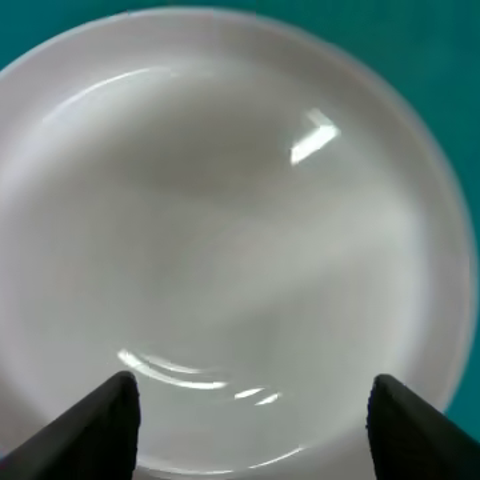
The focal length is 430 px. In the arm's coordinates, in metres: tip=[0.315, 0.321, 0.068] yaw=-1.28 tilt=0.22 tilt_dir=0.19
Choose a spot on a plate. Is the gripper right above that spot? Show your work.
Plate: at (190, 226)
Spot straight below the gripper: (248, 292)
Gap right in the image ~ -0.022 m
Gap up in the image ~ 0.025 m
Image right, in the arm's axes = (cos(yaw), sin(yaw)) = (cos(-1.28), sin(-1.28)) = (0.287, -0.958)
Image up, in the arm's axes = (-sin(yaw), cos(yaw)) = (0.958, 0.287)
Move = gap right * image right + gap up * image up = -0.022 * (0.287, -0.958) + 0.025 * (0.958, 0.287) = (0.018, 0.028) m
Goal = tip + move = (0.315, 0.321) + (0.018, 0.028) = (0.333, 0.349) m
Distance to move = sqrt(0.018**2 + 0.028**2) = 0.033 m
Lined up (within 0.02 m)? 0.033 >= 0.02, so no
